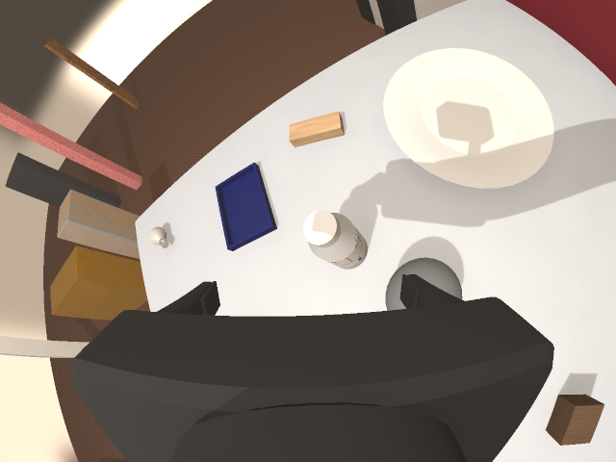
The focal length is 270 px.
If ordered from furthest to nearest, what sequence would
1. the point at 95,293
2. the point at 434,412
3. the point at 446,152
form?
the point at 95,293, the point at 446,152, the point at 434,412

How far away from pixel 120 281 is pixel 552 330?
6.121ft

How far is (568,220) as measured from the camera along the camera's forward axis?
0.721 ft

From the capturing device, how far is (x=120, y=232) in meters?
1.140

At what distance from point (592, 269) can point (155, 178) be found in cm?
245.1

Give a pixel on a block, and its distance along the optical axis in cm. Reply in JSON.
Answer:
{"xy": [317, 129], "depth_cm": 35.7}

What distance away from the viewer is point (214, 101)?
1960 millimetres

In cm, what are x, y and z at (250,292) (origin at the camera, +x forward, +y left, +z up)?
(35.4, 7.6, -8.1)

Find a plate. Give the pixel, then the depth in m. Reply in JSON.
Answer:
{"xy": [469, 117], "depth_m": 0.293}

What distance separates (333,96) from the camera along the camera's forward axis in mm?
386

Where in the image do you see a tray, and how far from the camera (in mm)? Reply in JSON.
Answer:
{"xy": [244, 208], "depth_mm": 388}

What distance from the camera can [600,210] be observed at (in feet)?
0.657

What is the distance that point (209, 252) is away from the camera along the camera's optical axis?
1.307 ft

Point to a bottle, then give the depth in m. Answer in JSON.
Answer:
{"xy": [335, 239], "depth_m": 0.228}

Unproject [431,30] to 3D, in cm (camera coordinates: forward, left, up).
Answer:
(35.2, -21.3, 34.6)

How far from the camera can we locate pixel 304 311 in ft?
1.048

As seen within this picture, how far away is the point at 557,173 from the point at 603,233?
0.097m

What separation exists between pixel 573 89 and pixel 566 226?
23.4 cm

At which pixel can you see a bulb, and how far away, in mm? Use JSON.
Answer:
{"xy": [159, 237], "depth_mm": 421}

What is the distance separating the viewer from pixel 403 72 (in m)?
0.331

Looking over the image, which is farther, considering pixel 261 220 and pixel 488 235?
pixel 261 220

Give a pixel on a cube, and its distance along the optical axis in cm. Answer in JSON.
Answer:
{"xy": [560, 407], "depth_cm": 16.0}

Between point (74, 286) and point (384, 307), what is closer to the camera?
point (384, 307)
